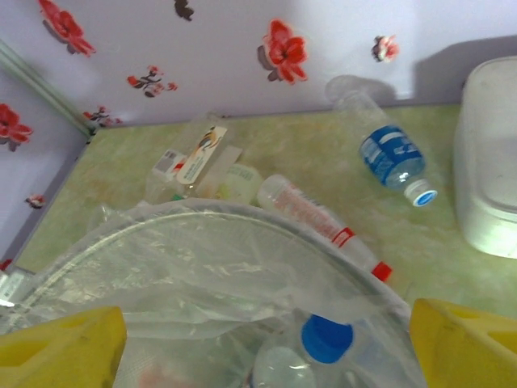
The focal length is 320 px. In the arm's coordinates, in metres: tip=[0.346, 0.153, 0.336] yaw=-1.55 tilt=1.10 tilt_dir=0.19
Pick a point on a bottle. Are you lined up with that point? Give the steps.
Bottle: at (279, 197)
Where the gripper would land if lowered vertically: below the picture
Error right in the picture ≈ -0.062 m
Error up in the picture ≈ 0.230 m
Picture right, in the arm's axes = (cos(yaw), sin(yaw)) = (cos(-1.55), sin(-1.55)) = (0.021, -1.000)
Picture up, in the arm's axes = (-sin(yaw), cos(yaw)) = (1.000, 0.021)
Move = error right × picture right + error up × picture up = -0.062 × (0.021, -1.000) + 0.230 × (1.000, 0.021) = (0.229, 0.067) m
Goal = tip + move = (0.346, 0.153) + (0.229, 0.067) = (0.575, 0.220) m
Distance to move = √(0.229² + 0.067²) = 0.239 m
Lined up (within 0.02 m)? 0.239 ≥ 0.02, so no
